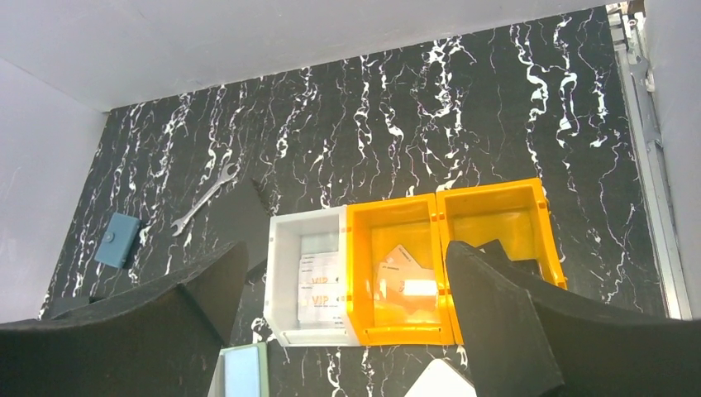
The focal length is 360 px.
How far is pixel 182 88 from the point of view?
2.739ft

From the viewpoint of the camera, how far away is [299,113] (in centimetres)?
68.6

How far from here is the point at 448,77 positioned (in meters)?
0.59

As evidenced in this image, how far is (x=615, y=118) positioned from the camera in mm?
474

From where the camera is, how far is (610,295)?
1.349ft

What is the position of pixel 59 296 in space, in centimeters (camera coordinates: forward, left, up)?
(76.3, 62.8, -20.3)

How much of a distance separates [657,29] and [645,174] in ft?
0.64

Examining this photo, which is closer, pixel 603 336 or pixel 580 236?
pixel 603 336

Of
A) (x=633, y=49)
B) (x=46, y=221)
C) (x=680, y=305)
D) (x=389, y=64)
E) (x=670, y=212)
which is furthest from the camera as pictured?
(x=46, y=221)

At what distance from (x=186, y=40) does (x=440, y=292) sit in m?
0.66

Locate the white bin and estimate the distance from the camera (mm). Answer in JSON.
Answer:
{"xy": [279, 277], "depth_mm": 510}

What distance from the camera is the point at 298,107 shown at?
27.31 inches

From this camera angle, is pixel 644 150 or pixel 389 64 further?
pixel 389 64

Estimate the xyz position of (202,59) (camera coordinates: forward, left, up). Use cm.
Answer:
(73.8, 30.9, 29.5)

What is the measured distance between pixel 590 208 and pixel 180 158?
750mm

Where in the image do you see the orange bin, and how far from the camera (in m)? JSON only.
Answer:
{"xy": [353, 272], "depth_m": 0.453}

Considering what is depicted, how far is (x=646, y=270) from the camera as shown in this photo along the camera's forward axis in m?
0.41

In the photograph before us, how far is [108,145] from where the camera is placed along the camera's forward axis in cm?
88.5

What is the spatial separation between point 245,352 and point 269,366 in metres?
0.04
